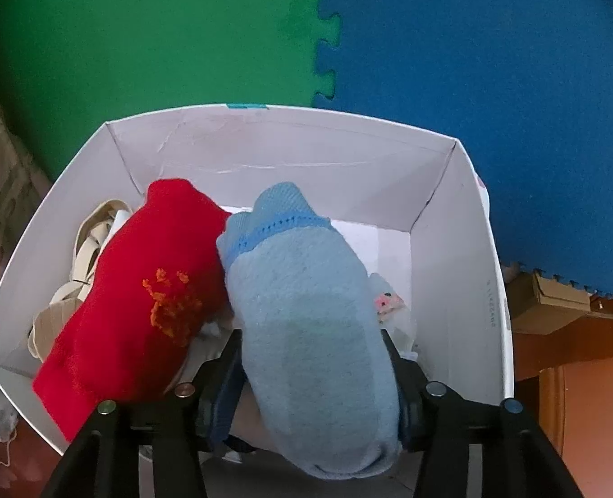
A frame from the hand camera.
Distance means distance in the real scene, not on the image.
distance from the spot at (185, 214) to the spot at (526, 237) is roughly 22.8 inches
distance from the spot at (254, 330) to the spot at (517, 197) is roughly 18.8 inches
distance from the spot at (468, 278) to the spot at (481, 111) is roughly 10.8 inches
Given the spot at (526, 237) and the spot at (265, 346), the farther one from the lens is the spot at (526, 237).
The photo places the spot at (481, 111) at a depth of 10.7 inches.
